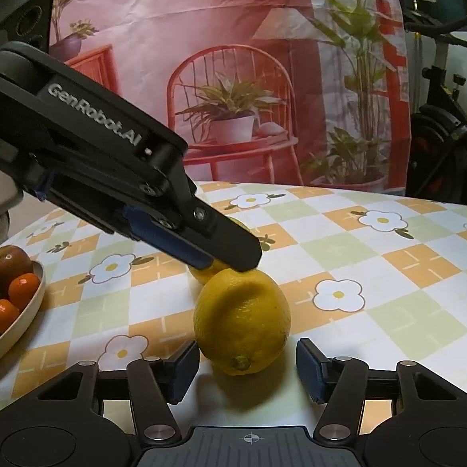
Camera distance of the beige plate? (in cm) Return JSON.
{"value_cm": 19.1}
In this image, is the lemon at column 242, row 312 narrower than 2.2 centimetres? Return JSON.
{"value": false}
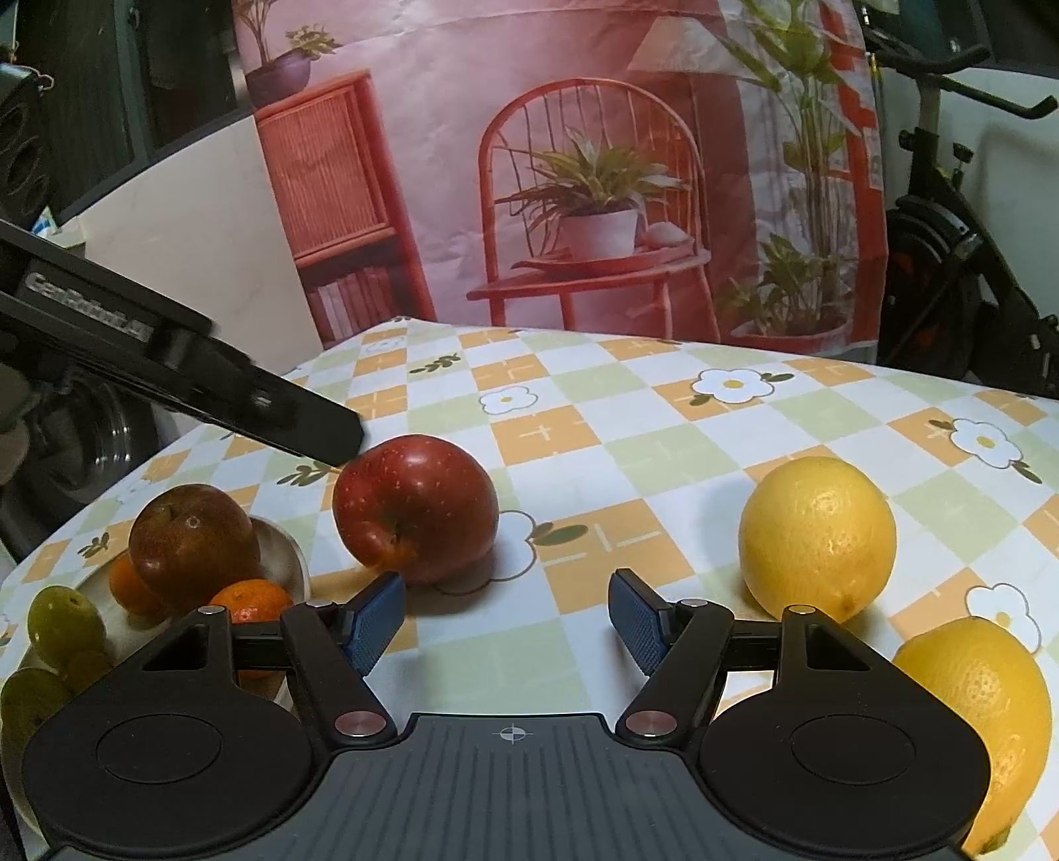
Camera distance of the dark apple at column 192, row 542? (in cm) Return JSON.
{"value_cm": 17.3}
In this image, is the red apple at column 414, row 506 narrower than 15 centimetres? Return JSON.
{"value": true}
